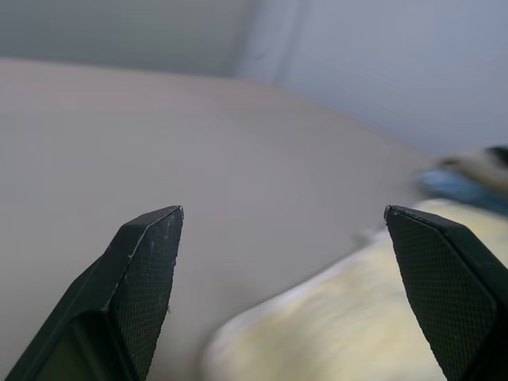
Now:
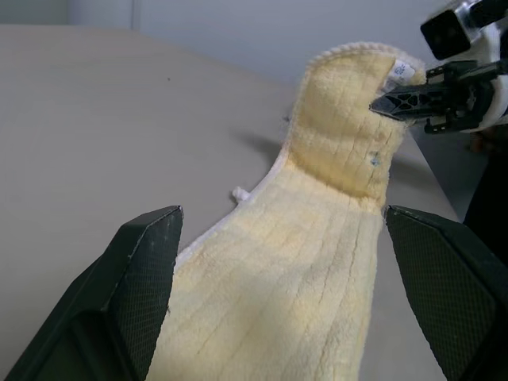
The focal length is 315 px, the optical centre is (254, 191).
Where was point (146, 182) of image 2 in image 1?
[300, 208]
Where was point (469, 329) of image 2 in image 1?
on the gripper
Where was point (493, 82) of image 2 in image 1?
out of view
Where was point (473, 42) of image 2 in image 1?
out of view
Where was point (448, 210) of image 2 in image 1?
out of view
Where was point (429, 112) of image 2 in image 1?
out of view
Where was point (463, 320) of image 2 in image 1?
on the gripper
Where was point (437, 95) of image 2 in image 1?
out of view
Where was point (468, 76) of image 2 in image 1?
out of view
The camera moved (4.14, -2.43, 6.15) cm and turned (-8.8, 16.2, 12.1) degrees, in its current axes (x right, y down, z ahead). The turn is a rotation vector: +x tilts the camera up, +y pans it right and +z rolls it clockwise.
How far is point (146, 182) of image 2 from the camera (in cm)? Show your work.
In image 1: (300, 208)
Lens distortion: small
Corrected for the turn = (300, 208) rotated by (8.8, -16.2, -12.1) degrees = (208, 159)
Disparity in x = 208 - 146 = 62 px
Pixels from centre = 208 - 254 = -46 px
Depth = (focal length · move right - pixels from centre · move ahead) / disparity = (315 · 4.14 - (-46) · 6.15) / 62 = (1304.1 - (-282.9)) / 62 = 1587 / 62 = 25.6 cm
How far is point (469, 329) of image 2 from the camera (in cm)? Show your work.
In image 1: it moves with the camera, so can't triangulate
Depth by eye ≈ 6.3 cm
